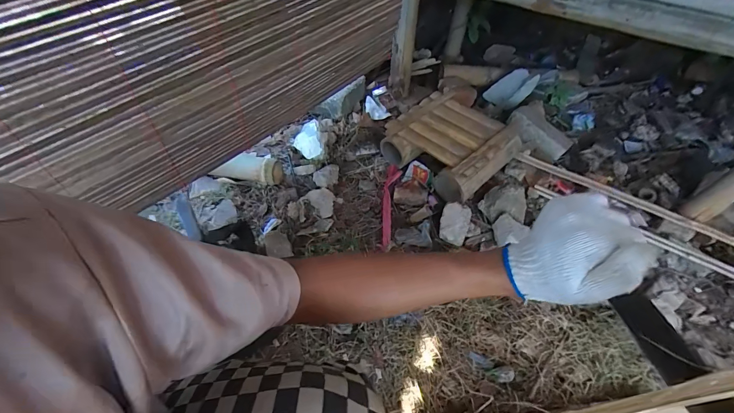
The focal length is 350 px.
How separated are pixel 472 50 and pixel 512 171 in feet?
2.431

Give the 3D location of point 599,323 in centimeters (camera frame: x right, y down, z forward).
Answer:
(48.4, 24.4, 72.0)

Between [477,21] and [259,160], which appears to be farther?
[477,21]

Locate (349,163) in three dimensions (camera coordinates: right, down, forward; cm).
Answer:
(-5.1, -12.3, 99.9)

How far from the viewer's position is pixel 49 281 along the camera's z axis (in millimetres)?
188

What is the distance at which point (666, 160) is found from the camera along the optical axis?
1177 mm

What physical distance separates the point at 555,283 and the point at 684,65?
1.923 metres

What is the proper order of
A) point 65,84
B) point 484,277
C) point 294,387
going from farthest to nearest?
point 65,84, point 484,277, point 294,387

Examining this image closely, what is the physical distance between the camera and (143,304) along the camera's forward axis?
24.0 cm

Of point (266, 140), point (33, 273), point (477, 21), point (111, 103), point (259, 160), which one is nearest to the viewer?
point (33, 273)

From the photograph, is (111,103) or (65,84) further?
(111,103)

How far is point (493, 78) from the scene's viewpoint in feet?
4.664

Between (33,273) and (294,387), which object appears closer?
(33,273)

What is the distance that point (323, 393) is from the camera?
0.272 meters

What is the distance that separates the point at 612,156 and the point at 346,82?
0.930 meters

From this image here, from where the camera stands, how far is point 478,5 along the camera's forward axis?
1.312m

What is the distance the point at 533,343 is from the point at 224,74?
80.9cm

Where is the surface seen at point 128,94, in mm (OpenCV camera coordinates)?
(-390, -183, 566)

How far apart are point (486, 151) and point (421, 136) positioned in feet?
0.597

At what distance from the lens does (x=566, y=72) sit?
1401 mm

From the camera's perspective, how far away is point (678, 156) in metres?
1.179

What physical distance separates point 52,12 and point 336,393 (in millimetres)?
554

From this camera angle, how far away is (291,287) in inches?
14.69
